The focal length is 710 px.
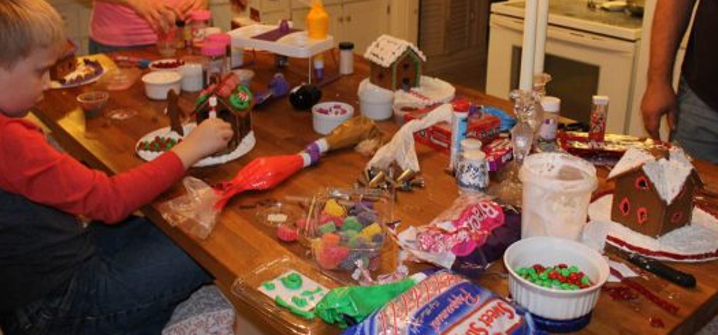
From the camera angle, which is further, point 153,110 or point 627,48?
point 627,48

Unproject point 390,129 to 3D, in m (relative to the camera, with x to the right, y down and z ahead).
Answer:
(0.08, -0.10, 1.82)

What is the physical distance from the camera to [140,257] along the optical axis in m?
1.54

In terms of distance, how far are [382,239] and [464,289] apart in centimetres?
25

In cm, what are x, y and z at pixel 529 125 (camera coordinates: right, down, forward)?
(35, -9, 144)

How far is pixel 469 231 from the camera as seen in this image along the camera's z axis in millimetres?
1185

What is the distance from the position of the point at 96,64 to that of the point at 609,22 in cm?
221

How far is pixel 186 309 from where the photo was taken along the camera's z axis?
1549 millimetres

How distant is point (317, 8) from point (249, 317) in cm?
120

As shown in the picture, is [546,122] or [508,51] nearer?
[546,122]

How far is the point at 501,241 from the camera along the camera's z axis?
3.94 ft

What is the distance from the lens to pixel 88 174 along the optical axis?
137 cm

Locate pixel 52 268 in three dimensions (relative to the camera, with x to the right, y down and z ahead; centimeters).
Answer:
(-62, 20, 141)

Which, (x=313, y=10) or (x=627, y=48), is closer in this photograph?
(x=313, y=10)

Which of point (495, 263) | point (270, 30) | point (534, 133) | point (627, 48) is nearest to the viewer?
point (495, 263)

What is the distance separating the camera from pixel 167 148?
1.65m

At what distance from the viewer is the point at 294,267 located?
1.19 meters

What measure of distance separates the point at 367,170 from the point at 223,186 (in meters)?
0.31

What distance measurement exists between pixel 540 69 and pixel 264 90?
966 mm

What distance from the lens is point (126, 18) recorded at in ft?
8.34

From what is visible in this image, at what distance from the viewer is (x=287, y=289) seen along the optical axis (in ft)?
3.68

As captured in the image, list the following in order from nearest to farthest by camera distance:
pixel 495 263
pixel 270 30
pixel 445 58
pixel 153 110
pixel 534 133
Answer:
pixel 495 263 → pixel 534 133 → pixel 153 110 → pixel 270 30 → pixel 445 58

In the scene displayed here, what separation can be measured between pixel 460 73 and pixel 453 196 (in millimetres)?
4096
